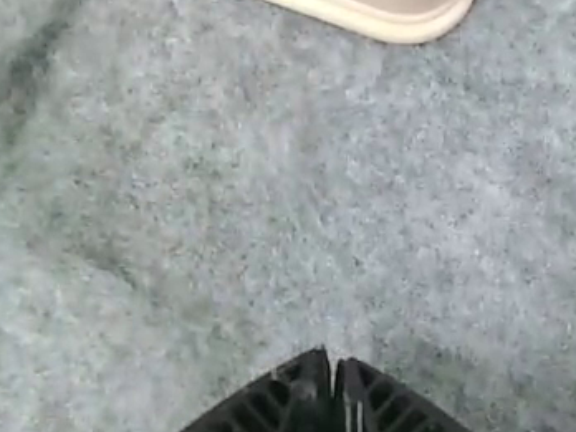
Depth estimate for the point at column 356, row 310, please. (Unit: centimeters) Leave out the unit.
16.0

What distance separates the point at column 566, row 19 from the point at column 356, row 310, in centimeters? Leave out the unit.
9.3

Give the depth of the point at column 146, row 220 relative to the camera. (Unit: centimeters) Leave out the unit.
16.9

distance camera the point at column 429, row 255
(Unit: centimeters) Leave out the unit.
16.4

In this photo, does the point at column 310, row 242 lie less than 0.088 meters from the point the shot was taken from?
no

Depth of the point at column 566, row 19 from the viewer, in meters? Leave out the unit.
0.184

